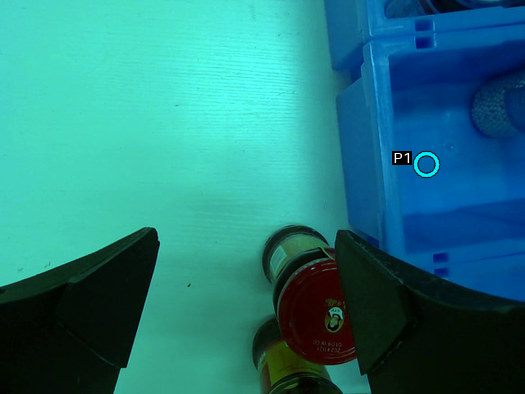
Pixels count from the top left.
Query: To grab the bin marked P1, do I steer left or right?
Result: right
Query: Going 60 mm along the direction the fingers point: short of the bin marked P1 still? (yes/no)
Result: yes
